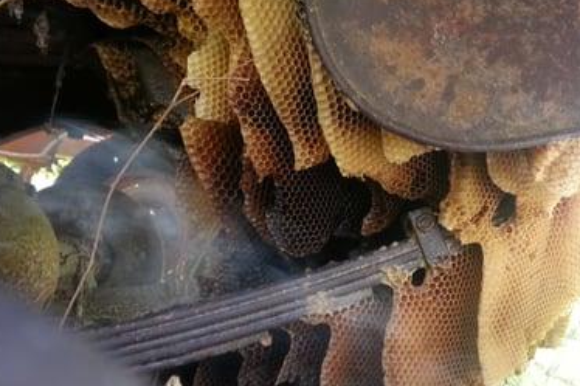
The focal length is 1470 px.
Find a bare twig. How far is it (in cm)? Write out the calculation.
Pixel: (110, 194)
Edges: (61, 324), (182, 82)
Size in pixels = √((182 - 61)² + (324 - 82)²) = 271 px
Actual size ≈ 19.0 cm
Depth = focal length · actual size / size in pixels = 1470 · 19.0 / 271 = 103.1 cm
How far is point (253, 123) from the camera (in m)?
1.025
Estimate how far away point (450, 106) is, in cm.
93.2
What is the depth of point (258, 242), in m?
1.136
